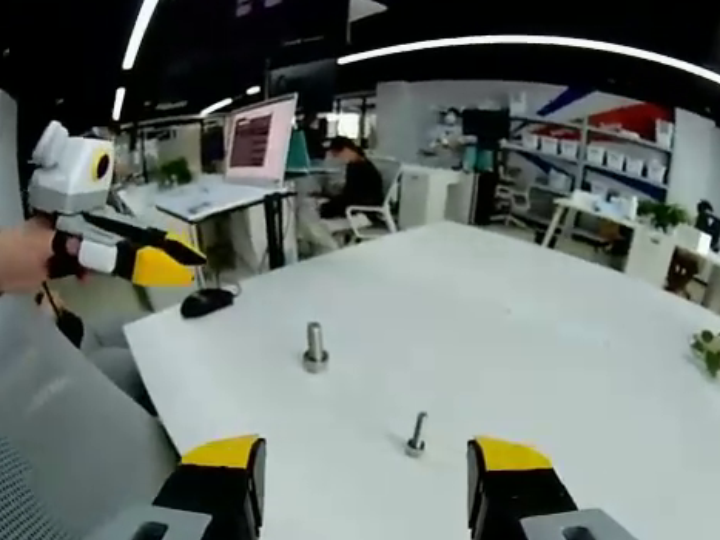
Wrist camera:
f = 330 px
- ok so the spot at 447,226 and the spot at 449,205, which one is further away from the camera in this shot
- The spot at 449,205
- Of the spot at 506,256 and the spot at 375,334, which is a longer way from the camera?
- The spot at 506,256
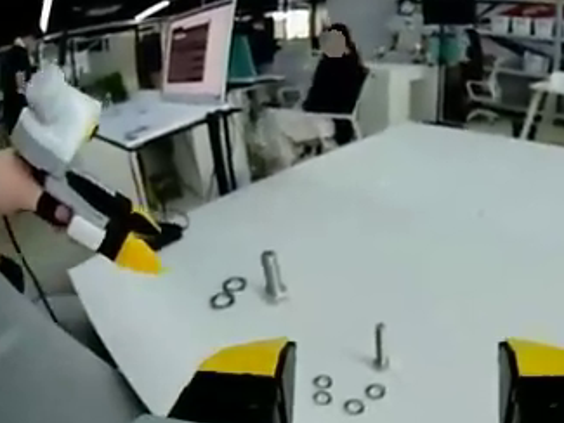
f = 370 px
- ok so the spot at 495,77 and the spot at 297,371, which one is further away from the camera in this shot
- The spot at 495,77
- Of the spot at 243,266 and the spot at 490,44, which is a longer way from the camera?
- The spot at 490,44
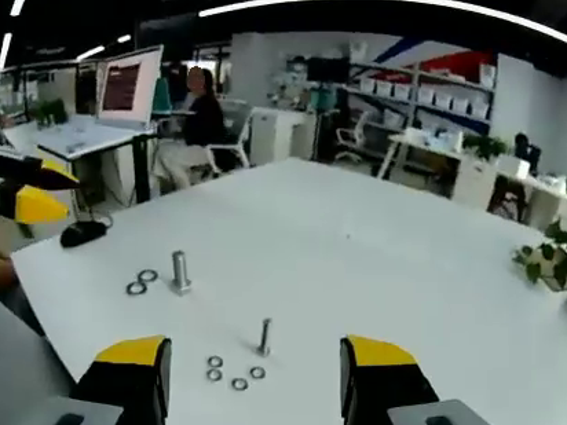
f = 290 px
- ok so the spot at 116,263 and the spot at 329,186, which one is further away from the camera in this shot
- The spot at 329,186
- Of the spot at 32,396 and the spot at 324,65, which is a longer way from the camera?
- The spot at 324,65
